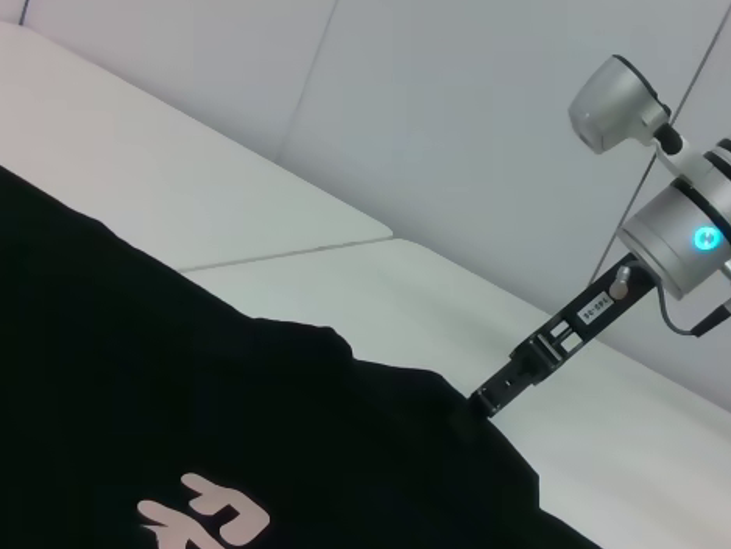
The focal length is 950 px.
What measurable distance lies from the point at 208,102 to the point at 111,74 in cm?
13.0

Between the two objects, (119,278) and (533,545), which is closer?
(533,545)

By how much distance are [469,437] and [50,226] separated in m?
0.307

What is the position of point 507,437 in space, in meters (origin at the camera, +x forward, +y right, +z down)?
(0.621, 0.093, 0.107)

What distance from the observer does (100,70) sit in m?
1.111

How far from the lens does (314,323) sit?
0.673 meters

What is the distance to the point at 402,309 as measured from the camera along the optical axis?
772mm

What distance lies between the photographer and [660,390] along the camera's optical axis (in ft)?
2.796

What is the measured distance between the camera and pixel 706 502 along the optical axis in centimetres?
65.4

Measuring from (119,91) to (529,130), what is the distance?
1.501ft

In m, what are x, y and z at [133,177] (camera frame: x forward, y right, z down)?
(0.806, -0.196, -0.082)

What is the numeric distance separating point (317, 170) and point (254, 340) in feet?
1.531

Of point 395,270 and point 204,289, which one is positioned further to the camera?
point 395,270

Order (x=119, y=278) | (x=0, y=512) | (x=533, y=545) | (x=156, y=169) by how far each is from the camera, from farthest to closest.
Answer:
(x=156, y=169) → (x=119, y=278) → (x=533, y=545) → (x=0, y=512)

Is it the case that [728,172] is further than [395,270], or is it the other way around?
[395,270]

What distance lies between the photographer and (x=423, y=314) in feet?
2.575

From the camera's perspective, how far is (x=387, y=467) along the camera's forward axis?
0.512 metres

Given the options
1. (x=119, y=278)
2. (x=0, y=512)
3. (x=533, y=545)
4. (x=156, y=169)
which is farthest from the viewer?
(x=156, y=169)

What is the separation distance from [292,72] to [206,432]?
0.620m

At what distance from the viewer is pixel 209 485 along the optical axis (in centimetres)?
44.2

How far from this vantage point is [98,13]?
111.3cm

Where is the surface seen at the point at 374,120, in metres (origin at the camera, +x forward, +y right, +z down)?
(0.994, 0.010, -0.161)

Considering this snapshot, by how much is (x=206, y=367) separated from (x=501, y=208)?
0.477 metres
